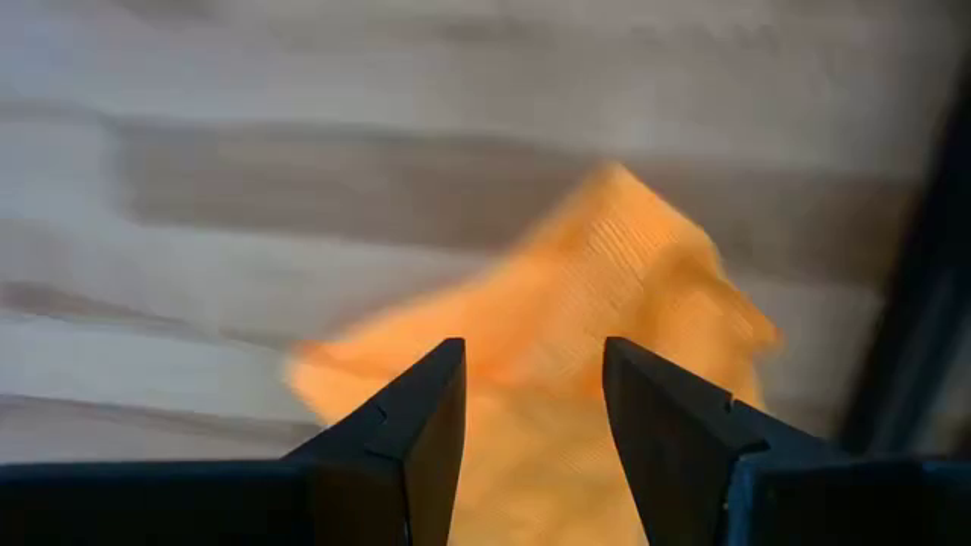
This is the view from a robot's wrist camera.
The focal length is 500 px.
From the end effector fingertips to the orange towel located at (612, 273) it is 8 centimeters.
